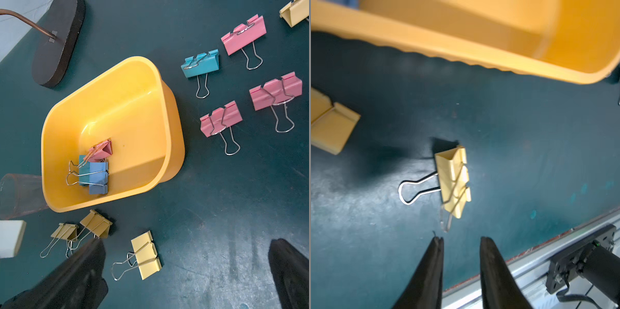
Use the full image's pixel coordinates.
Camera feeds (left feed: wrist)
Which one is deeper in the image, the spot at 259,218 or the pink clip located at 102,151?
the pink clip located at 102,151
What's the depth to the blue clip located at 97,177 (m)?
approximately 0.32 m
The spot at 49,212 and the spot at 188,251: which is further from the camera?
the spot at 49,212
